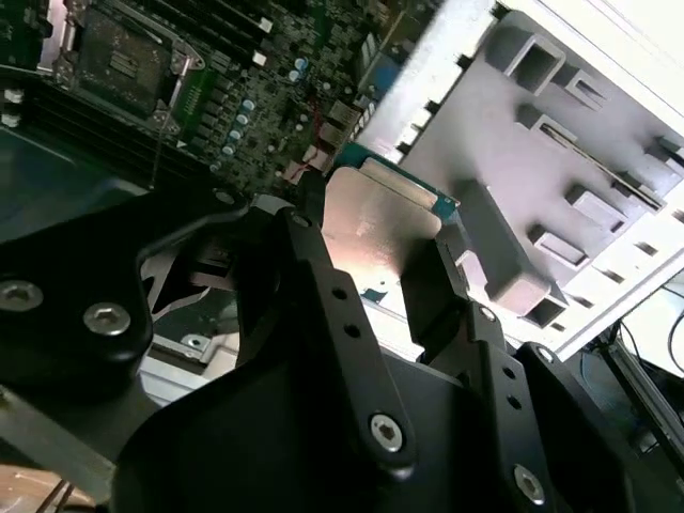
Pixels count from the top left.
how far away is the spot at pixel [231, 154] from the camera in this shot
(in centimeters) 33.7 centimeters
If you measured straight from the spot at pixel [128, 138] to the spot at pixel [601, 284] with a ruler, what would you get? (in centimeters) 46.6 centimeters
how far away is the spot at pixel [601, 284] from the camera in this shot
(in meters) 0.435 meters
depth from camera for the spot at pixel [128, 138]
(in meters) 0.335 meters
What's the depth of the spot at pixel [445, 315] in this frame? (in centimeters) 12.7 centimeters
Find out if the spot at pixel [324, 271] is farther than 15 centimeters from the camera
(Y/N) N
